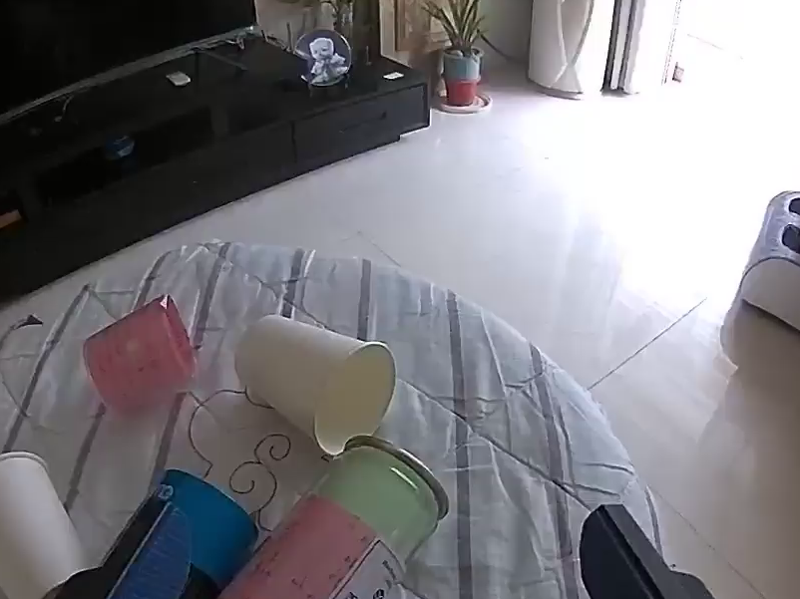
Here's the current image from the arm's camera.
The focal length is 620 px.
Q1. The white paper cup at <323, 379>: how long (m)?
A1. My estimate is 0.101 m.

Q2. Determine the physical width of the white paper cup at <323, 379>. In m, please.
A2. 0.059 m

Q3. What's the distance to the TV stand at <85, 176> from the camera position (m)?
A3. About 1.536 m.

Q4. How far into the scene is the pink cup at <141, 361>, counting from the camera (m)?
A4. Around 0.377 m.

